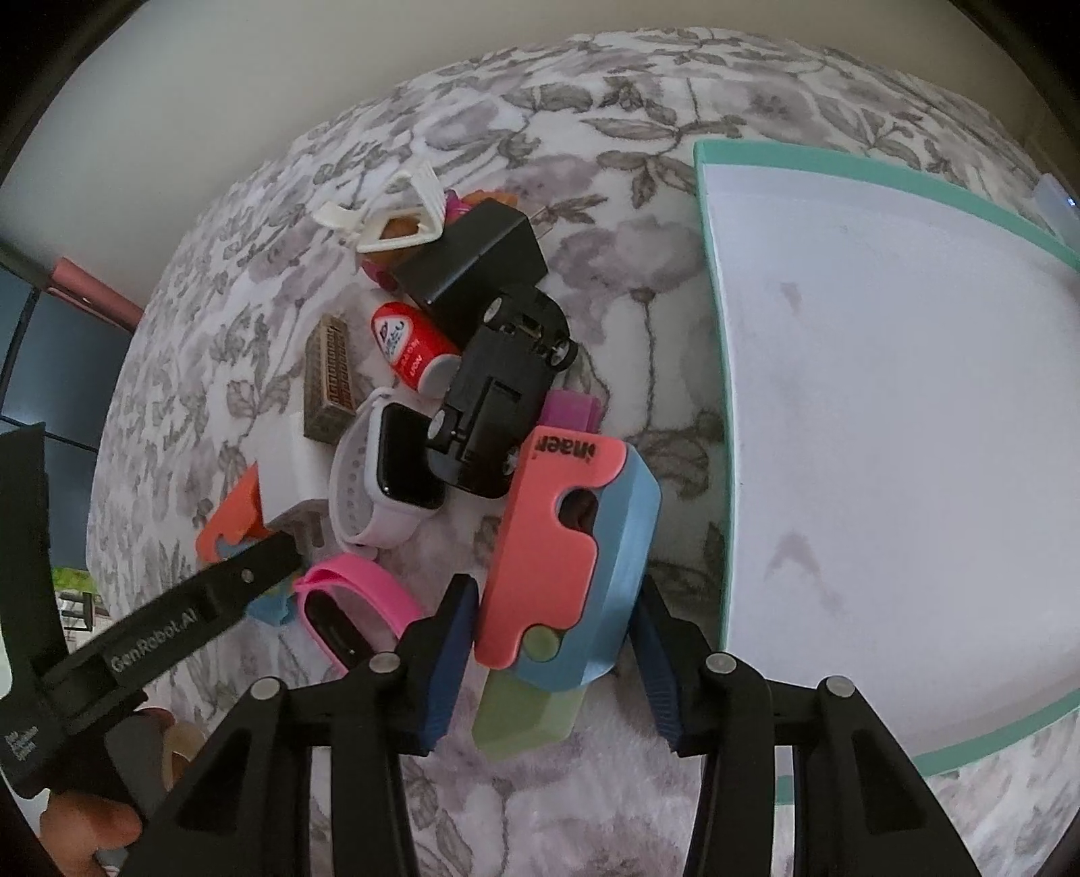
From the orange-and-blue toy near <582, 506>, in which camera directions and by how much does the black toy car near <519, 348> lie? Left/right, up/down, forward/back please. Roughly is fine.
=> Left: 19 mm, up: 51 mm, forward: 24 mm.
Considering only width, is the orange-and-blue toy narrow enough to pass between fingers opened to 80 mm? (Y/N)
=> Y.
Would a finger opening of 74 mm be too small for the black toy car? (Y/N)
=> N.
